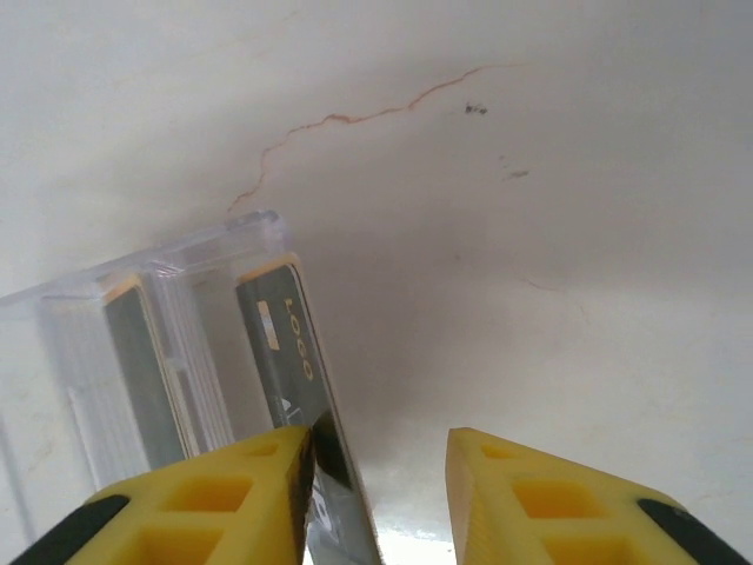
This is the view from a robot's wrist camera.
which way from the black credit card at column 267, row 306 are the jaws in the image, right or left?
[a] left
[b] right
=> b
With respect to the picture, does the thin crack at column 341, row 118 head down or up to reach the black credit card at column 267, row 306?
[a] down
[b] up
=> a
Pick left or right: where is the thin crack at column 341, row 118 relative to the gripper in the picture?
[a] left
[b] right
=> a
